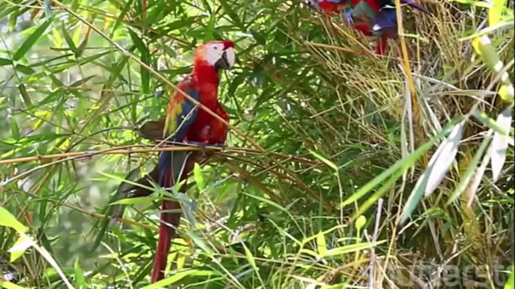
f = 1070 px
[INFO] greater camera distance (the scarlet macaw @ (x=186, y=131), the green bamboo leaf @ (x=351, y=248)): scarlet macaw
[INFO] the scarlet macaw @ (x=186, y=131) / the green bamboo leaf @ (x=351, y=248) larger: scarlet macaw
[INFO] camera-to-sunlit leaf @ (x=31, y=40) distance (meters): 3.5
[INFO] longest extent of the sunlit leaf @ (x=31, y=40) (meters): 0.2
